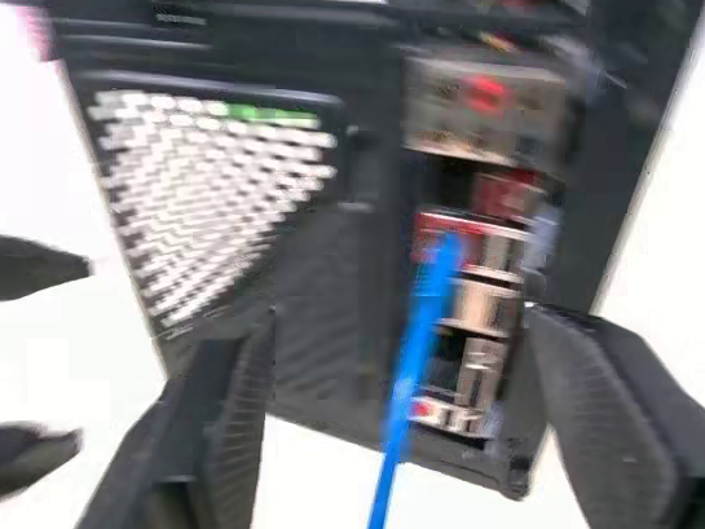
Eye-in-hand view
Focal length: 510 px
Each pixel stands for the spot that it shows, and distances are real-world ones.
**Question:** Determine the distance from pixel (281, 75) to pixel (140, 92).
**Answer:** The real-world distance between pixel (281, 75) and pixel (140, 92) is approximately 0.052 m.

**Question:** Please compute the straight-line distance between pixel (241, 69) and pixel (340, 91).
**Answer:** The 3D distance between pixel (241, 69) and pixel (340, 91) comes to 0.030 m.

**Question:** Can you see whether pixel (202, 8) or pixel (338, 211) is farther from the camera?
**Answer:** Depth comparison of pixel (202, 8) and pixel (338, 211): the farther is pixel (338, 211).

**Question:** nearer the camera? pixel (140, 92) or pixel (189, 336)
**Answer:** Of pixel (140, 92) and pixel (189, 336), the shallower in depth is pixel (140, 92).

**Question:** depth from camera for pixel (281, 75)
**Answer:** The estimated depth of pixel (281, 75) from the camera is 0.144 m.

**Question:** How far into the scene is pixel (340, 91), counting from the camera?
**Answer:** In camera coordinates, pixel (340, 91) has a depth of 0.143 m.

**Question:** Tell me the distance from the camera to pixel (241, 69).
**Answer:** From the viewpoint of this photo, pixel (241, 69) is 0.147 m away.

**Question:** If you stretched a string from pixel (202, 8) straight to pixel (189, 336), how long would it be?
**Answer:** Straight-line distance, pixel (202, 8) to pixel (189, 336): 0.144 m.

